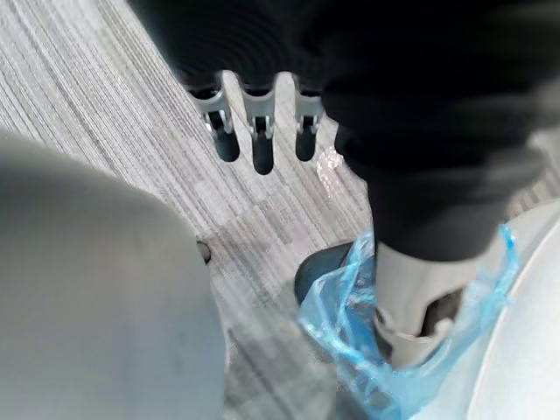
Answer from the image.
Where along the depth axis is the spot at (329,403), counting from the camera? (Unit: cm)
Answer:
59.2
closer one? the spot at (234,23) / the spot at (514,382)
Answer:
spot at (234,23)
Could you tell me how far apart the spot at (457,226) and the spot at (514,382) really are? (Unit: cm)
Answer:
44.2
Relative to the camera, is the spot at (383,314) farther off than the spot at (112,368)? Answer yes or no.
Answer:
no
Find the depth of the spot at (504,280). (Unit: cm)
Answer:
38.9
